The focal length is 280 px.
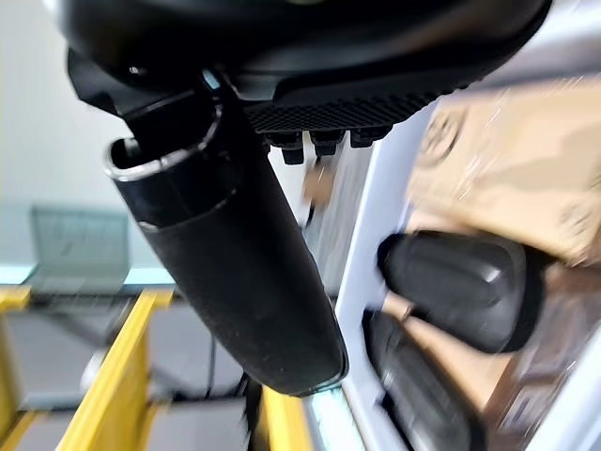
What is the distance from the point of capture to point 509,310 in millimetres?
310

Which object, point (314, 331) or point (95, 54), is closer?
point (95, 54)

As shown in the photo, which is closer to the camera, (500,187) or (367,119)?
(367,119)

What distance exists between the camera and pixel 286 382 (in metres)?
0.085

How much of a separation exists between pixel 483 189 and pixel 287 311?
0.369m

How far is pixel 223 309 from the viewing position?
2.60 inches

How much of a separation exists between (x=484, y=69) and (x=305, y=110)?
35 millimetres

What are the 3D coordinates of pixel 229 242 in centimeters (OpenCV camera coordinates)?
(-1.4, 0.2, 5.7)

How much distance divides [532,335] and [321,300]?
14.65 inches

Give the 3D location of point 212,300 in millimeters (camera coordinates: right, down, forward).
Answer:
(-20, 15, 64)

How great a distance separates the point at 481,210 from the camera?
0.349 meters

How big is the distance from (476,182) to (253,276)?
1.266ft

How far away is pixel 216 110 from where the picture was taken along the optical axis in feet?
0.169

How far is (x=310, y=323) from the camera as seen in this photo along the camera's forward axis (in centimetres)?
7.5

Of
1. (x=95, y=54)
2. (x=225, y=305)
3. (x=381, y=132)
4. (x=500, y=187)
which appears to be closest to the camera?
(x=95, y=54)

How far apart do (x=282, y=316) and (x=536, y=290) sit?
13.40 inches

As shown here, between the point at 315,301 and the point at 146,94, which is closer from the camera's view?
the point at 146,94

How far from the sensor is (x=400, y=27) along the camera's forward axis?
0.143 ft

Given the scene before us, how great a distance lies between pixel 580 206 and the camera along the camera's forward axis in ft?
0.809

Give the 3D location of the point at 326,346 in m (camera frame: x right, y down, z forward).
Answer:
(0.008, 0.033, 0.082)

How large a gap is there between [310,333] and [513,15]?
79mm

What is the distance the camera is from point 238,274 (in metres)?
0.061

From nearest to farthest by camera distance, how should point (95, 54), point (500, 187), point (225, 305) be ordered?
point (95, 54)
point (225, 305)
point (500, 187)
